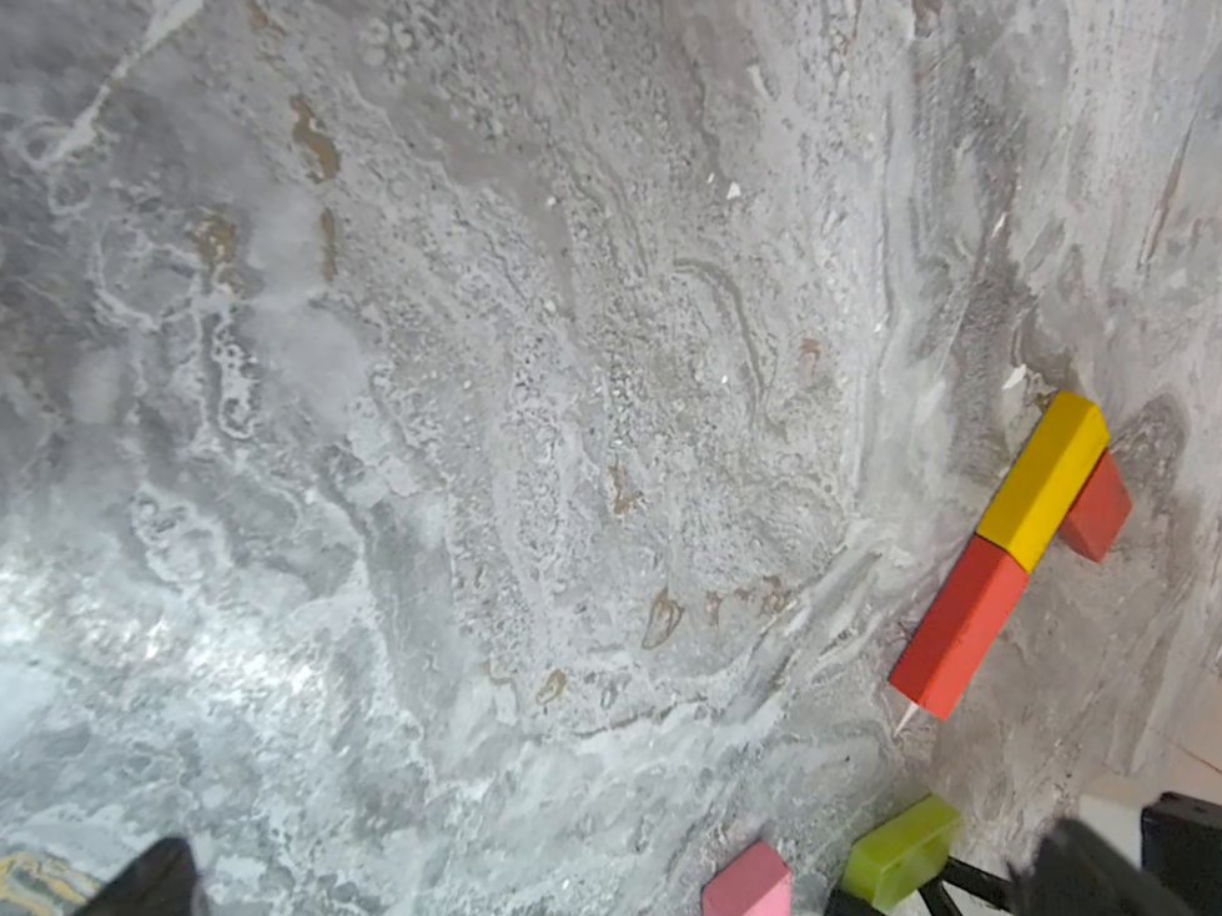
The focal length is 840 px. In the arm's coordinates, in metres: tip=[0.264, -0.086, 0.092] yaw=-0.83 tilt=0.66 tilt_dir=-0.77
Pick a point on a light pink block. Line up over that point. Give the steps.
Light pink block: at (744, 902)
Where the gripper would land: (353, 535)
Error right in the picture ≈ 0.102 m
Error up in the picture ≈ -0.168 m
Picture right, in the arm's axes = (cos(yaw), sin(yaw)) = (cos(-0.83), sin(-0.83)) = (0.675, -0.738)
Picture up, in the arm's axes = (-sin(yaw), cos(yaw)) = (0.738, 0.675)
Move = error right × picture right + error up × picture up = 0.102 × (0.675, -0.738) + (-0.168) × (0.738, 0.675) = (-0.055, -0.189) m
New position = tip + move = (0.264, -0.086) + (-0.055, -0.189) = (0.209, -0.275) m
Length of the move = √((-0.055)² + (-0.189)²) = 0.197 m
Lined up before the move (within 0.02 m)? 0.197 ≥ 0.02, so no
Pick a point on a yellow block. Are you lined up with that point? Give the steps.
Yellow block: at (1069, 439)
Where the gripper would land: (353, 535)
Error right in the picture ≈ 0.250 m
Error up in the picture ≈ -0.056 m, ignoring height (the point only appears above the landing spot because of the viewpoint)
Picture right, in the arm's axes = (cos(yaw), sin(yaw)) = (cos(-0.83), sin(-0.83)) = (0.675, -0.738)
Picture up, in the arm's axes = (-sin(yaw), cos(yaw)) = (0.738, 0.675)
Move = error right × picture right + error up × picture up = 0.250 × (0.675, -0.738) + (-0.056) × (0.738, 0.675) = (0.127, -0.222) m
New position = tip + move = (0.264, -0.086) + (0.127, -0.222) = (0.391, -0.308) m
Length of the move = √(0.127² + (-0.222)²) = 0.256 m
Lined up (within 0.02 m)? 0.256 ≥ 0.02, so no
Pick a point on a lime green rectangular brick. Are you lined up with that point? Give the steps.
Lime green rectangular brick: at (903, 855)
Where the gripper would land: (353, 535)
Error right in the picture ≈ 0.194 m
Error up in the picture ≈ -0.218 m
Picture right, in the arm's axes = (cos(yaw), sin(yaw)) = (cos(-0.83), sin(-0.83)) = (0.675, -0.738)
Picture up, in the arm's axes = (-sin(yaw), cos(yaw)) = (0.738, 0.675)
Move = error right × picture right + error up × picture up = 0.194 × (0.675, -0.738) + (-0.218) × (0.738, 0.675) = (-0.030, -0.290) m
New position = tip + move = (0.264, -0.086) + (-0.030, -0.290) = (0.234, -0.376) m
Length of the move = √((-0.030)² + (-0.290)²) = 0.292 m
Lined up (within 0.02 m)? 0.292 ≥ 0.02, so no
